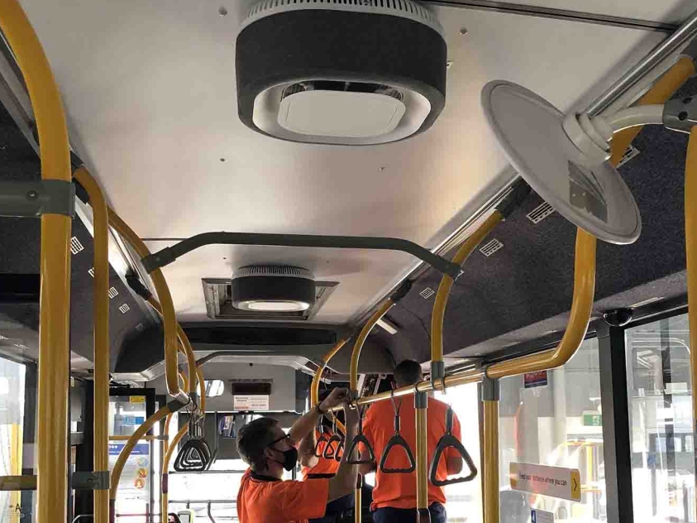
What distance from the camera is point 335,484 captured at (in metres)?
4.24

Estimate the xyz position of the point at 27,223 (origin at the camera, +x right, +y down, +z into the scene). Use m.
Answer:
(-1.11, -0.13, 3.20)

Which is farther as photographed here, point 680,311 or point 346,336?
point 346,336

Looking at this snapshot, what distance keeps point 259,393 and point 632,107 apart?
8.36m

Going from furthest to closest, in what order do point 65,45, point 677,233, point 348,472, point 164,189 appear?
point 348,472
point 164,189
point 677,233
point 65,45

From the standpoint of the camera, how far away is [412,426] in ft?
18.8

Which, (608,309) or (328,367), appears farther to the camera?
(328,367)

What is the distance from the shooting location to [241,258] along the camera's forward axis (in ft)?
16.9

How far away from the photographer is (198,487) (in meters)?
9.62

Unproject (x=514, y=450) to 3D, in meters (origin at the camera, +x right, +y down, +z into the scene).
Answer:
(1.07, 1.22, 5.81)

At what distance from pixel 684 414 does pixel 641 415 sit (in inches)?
12.0

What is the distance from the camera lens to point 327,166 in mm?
3252

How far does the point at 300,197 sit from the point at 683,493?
2.03 meters

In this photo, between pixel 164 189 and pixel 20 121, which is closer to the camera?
pixel 20 121

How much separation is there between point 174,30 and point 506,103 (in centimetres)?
104

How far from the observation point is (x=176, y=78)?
2374mm

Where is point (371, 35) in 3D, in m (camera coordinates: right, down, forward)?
(0.05, -0.47, 1.91)

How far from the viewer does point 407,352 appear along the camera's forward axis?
24.0 ft

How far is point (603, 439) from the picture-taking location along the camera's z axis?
170 inches

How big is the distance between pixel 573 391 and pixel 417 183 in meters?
1.92

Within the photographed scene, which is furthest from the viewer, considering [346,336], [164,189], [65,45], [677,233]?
[346,336]

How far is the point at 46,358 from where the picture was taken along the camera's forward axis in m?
1.41

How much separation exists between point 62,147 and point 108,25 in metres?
0.70
